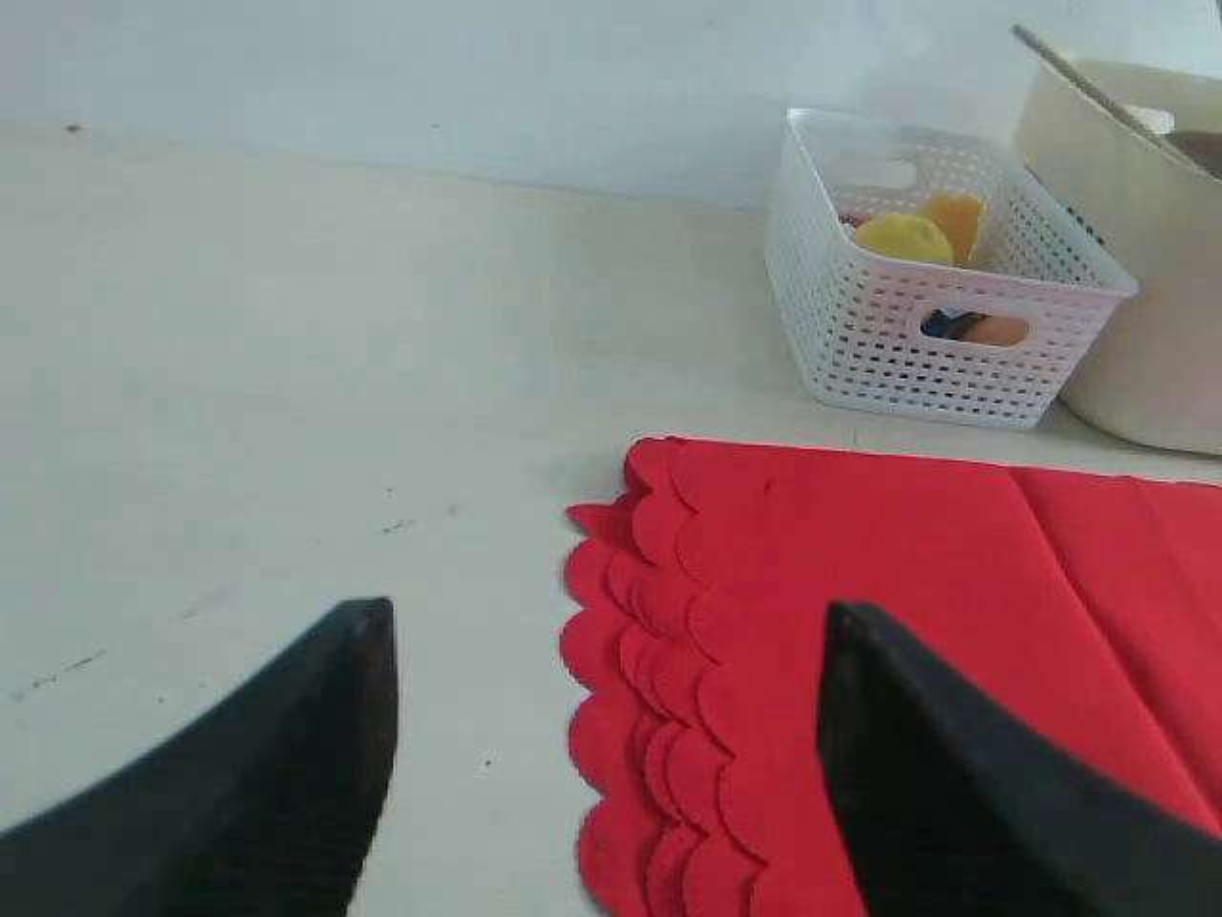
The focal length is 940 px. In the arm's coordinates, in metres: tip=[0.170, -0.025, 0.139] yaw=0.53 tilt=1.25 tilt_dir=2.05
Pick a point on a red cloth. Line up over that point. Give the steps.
Red cloth: pixel (1066, 587)
Going straight down, the gripper lands: below the picture
Offset right in the picture ≈ 0.216 m
Offset up in the picture ≈ 0.188 m
Picture right, in the arm's axes = (cos(yaw), sin(yaw)) = (cos(0.53), sin(0.53)) = (0.863, 0.506)
Picture up, in the arm's axes = (-sin(yaw), cos(yaw)) = (-0.506, 0.863)
Move = offset right × picture right + offset up × picture up = 0.216 × (0.863, 0.506) + 0.188 × (-0.506, 0.863) = (0.091, 0.272) m
Target = tip + move = (0.170, -0.025) + (0.091, 0.272) = (0.261, 0.247) m
Length of the move = √(0.091² + 0.272²) = 0.287 m
Already lined up (within 0.02 m)? 0.287 ≥ 0.02, so no
